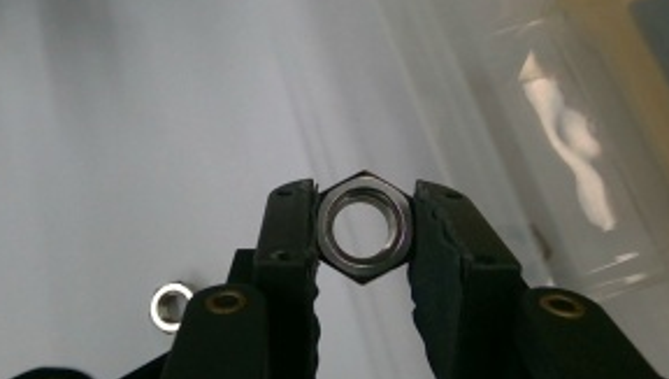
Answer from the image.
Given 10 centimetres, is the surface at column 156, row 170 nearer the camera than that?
no
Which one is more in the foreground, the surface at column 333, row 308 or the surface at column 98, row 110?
the surface at column 333, row 308
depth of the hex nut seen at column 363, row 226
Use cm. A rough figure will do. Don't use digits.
twenty-three centimetres
